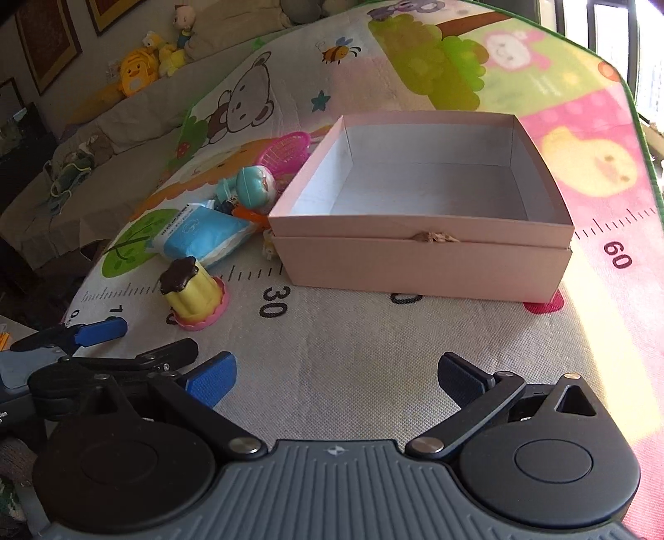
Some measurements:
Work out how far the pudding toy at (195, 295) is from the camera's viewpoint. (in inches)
Approx. 9.0 inches.
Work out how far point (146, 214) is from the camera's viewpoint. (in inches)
Approx. 16.9 inches.
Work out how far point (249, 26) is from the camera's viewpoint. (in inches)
Approx. 35.3 inches.
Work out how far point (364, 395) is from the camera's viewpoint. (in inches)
Approx. 7.0 inches.
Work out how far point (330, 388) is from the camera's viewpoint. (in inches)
Approx. 7.3 inches.
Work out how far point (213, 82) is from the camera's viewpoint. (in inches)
Approx. 41.0 inches.
